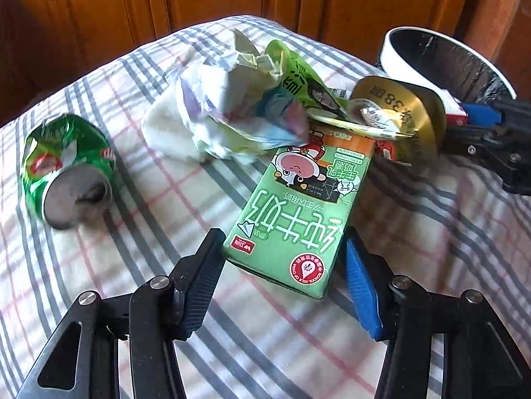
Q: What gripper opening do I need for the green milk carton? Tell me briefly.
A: 4.3 centimeters or so.
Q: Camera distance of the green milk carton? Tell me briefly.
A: About 10.5 centimeters.
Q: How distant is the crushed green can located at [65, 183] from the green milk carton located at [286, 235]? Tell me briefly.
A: Roughly 12.2 centimeters in a straight line.
